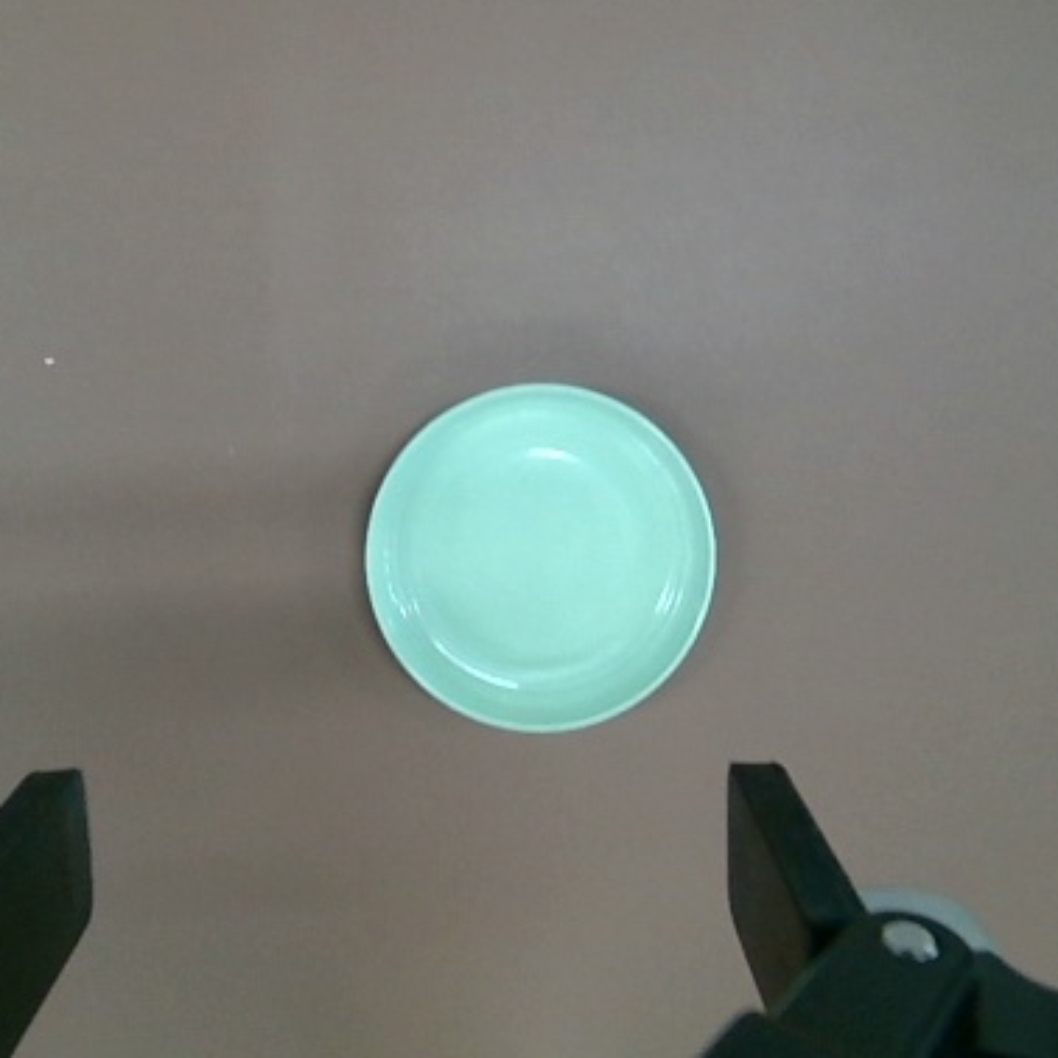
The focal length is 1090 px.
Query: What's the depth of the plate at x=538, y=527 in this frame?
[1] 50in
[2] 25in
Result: 2
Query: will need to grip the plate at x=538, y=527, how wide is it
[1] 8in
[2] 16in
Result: 1
